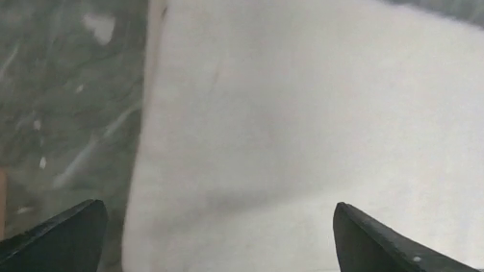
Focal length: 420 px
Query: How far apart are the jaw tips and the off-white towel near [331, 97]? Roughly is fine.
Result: That's about 11 centimeters.
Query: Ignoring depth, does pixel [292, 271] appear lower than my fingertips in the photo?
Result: Yes.
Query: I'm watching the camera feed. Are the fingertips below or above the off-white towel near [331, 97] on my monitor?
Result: The fingertips appear below the off-white towel near [331, 97] in the picture.
